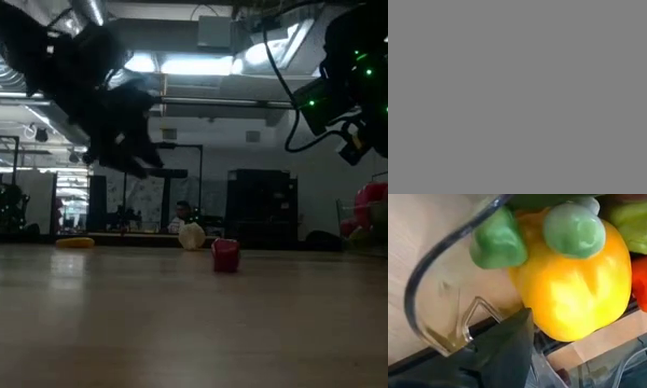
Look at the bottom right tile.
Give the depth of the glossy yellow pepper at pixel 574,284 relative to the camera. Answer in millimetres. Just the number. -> 140
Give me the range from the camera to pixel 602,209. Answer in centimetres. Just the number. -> 15.7
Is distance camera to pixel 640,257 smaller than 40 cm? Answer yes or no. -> yes
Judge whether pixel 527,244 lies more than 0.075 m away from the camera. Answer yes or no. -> yes
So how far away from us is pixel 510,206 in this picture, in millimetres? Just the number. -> 112
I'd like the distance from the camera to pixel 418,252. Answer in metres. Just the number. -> 0.195
